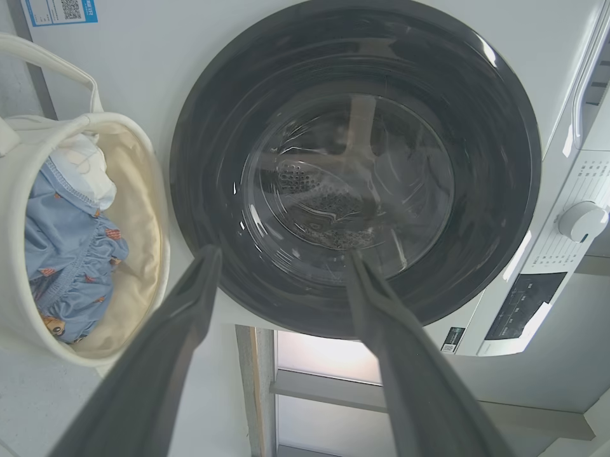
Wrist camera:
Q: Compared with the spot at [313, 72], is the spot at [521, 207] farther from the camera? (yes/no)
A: Yes
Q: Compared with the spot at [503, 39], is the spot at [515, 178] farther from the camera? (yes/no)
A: Yes
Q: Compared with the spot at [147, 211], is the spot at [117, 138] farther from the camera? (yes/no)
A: No
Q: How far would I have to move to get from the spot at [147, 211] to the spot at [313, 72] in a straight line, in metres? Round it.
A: About 0.32 meters
